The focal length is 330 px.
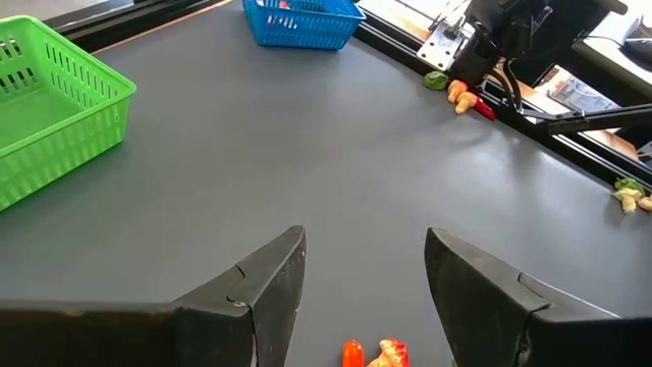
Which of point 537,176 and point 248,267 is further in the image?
point 537,176

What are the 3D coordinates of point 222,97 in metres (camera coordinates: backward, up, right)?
(-0.349, 0.095, -0.113)

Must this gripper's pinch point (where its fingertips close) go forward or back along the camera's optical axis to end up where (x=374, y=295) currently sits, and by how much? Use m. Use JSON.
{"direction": "forward", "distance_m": 0.156}

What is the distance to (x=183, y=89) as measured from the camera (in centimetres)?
33.8

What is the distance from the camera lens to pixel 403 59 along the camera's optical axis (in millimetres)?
512

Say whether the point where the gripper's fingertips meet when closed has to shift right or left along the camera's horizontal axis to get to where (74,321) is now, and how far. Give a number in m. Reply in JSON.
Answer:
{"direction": "left", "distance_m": 0.037}

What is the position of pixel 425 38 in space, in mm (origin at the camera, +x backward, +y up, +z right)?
(-556, 251, 163)

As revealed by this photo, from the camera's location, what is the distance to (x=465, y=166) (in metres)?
0.41

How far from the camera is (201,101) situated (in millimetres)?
336

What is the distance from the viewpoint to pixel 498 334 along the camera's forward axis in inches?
2.45

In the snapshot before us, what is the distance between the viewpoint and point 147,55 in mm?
352

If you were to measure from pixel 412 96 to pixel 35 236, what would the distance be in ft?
1.42

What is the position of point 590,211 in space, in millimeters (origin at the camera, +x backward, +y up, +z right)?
(-429, -32, 343)

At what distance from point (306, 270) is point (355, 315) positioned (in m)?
0.05

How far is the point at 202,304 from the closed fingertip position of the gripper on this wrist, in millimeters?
60

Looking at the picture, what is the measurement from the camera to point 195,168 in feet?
0.94

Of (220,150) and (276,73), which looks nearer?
(220,150)

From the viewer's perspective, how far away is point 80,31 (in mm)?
323

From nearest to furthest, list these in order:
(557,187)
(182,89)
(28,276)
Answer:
(28,276) < (182,89) < (557,187)

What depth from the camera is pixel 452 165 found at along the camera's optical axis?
39.8 cm

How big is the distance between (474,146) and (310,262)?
29.4cm

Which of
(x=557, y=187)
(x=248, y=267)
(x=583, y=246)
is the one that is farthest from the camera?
(x=557, y=187)

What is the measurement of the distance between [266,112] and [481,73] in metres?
0.33

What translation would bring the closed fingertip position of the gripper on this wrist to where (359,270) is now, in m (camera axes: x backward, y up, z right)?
(-0.165, -0.051, 0.015)

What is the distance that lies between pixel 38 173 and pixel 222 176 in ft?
0.41

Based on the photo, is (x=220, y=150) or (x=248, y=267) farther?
(x=220, y=150)

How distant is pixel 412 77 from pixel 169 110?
0.35m
